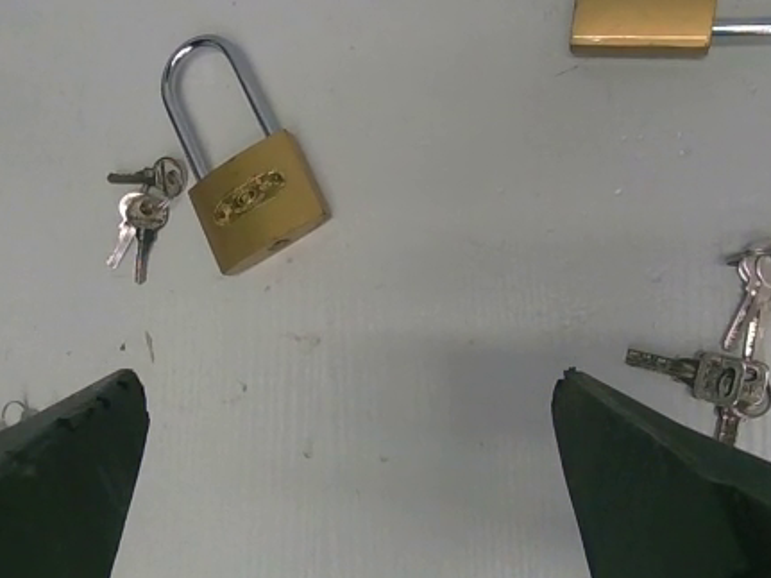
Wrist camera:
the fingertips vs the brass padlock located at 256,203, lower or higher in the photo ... Lower
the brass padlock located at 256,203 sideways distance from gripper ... Left: 4cm
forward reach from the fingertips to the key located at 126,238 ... 17cm
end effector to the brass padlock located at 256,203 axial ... 15cm
